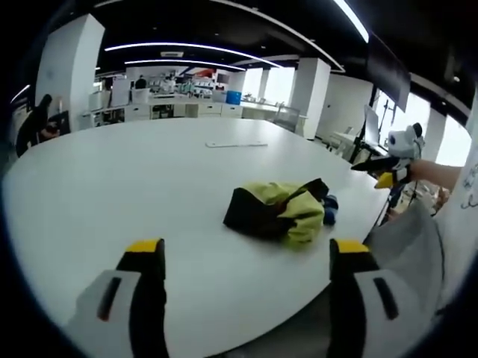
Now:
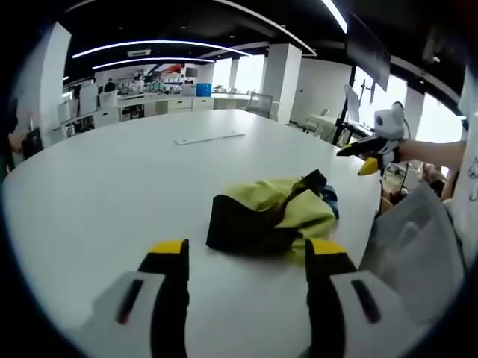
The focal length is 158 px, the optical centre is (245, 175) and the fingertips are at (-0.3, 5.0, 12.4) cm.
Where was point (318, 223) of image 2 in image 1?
[310, 216]
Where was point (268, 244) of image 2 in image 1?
[272, 229]
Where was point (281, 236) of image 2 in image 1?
[282, 224]
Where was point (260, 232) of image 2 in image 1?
[266, 219]
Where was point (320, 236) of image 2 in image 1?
[312, 227]
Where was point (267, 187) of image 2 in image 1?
[276, 187]
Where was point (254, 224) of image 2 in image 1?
[262, 212]
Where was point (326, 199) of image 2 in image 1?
[327, 205]
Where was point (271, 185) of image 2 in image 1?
[280, 186]
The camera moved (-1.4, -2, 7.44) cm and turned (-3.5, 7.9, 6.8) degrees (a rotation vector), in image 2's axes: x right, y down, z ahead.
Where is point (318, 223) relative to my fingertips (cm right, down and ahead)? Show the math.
In image 1: (310, 216)
Lens distortion: large, but it mostly cancels out here
With the camera's turn undone = (310, 216) rotated by (3.5, -7.9, -6.8) degrees = (289, 198)
Shift in x = 289 - 318 = -29 px
Pixels from centre = 289 - 245 = 44 px
Depth = (focal length · move right - pixels from centre · move ahead) / shift = (158 · (-1.4) - 44 · 7.44) / (-29) = (-221.2 - 327.36) / (-29) = -548.56 / (-29) = 18.9 cm
Right of the camera ≈ 9.7 cm
Down from the camera ≈ 6.4 cm
Offset = (right, down, depth) - fingertips = (9.7, 6.4, 18.9) - (-0.3, 5.0, 12.4) = (10.0, 1.4, 6.5) cm
Would the fingertips close on that exact spot? no
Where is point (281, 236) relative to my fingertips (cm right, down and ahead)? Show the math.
In image 1: (282, 224)
Lens distortion: small
With the camera's turn undone = (282, 224) rotated by (3.5, -7.9, -6.8) degrees = (264, 209)
Shift in y = 209 - 236 = -27 px
Pixels from centre = 209 - 175 = 34 px
Depth = (focal length · move down - pixels from centre · move ahead) / shift = (158 · (-2) - 34 · 7.44) / (-27) = (-316 - 252.96) / (-27) = -568.96 / (-27) = 21.1 cm
Right of the camera ≈ 5.2 cm
Down from the camera ≈ 8.7 cm
Offset = (right, down, depth) - fingertips = (5.2, 8.7, 21.1) - (-0.3, 5.0, 12.4) = (5.5, 3.7, 8.7) cm
Would the fingertips close on that exact spot? no
